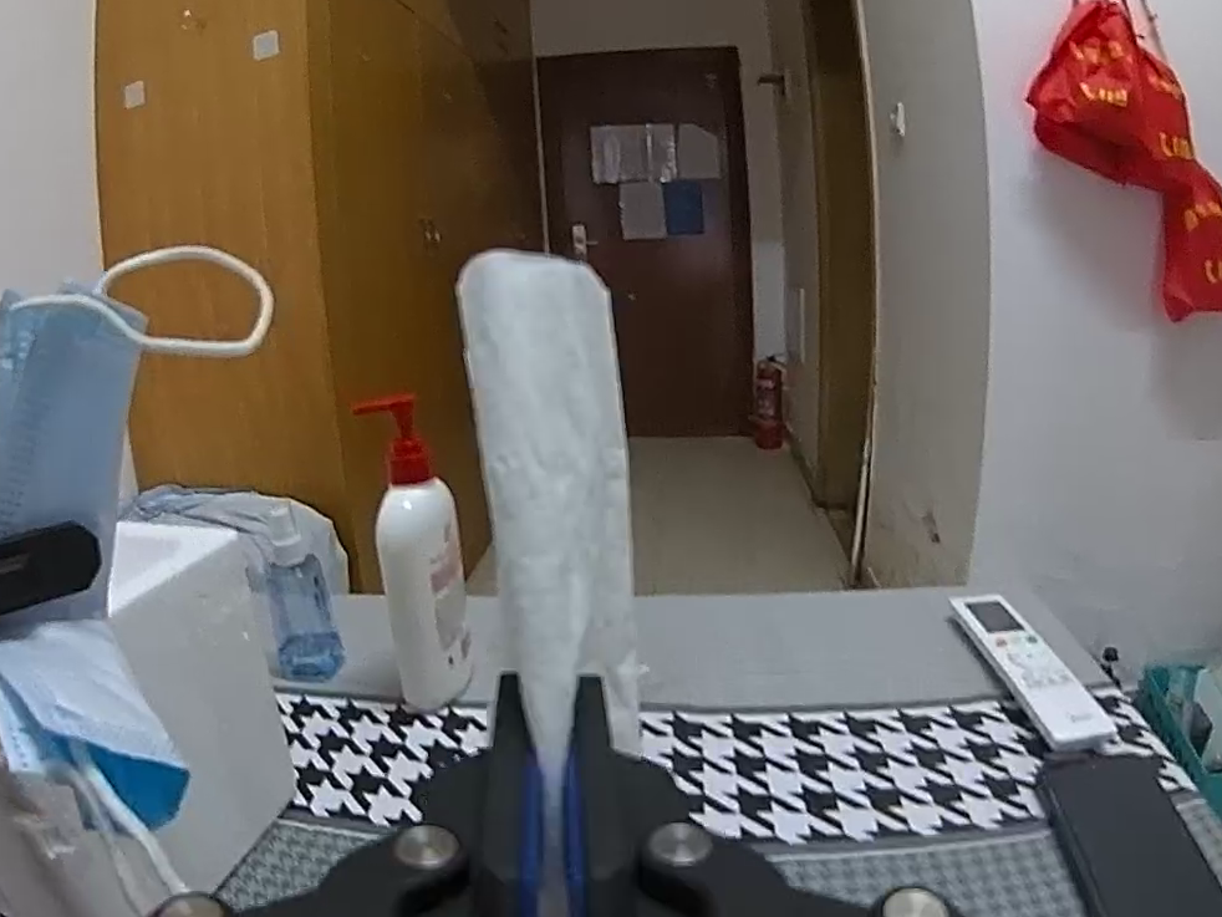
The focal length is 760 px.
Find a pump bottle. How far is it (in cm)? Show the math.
Location: (422, 572)
Endpoints: (399, 395), (439, 709)
Size in pixels = sqrt((439 - 399)**2 + (709 - 395)**2) = 317 px
Real size ~ 20.2 cm
Distance = focal length * real size / size in pixels = 760 * 20.2 / 317 = 48.4 cm
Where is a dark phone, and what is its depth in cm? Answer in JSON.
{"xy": [1145, 874], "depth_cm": 24.6}
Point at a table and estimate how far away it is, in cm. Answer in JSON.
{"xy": [795, 772], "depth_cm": 39.3}
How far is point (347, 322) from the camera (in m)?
1.58
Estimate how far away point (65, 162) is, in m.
1.34
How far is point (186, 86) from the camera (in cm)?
135.6
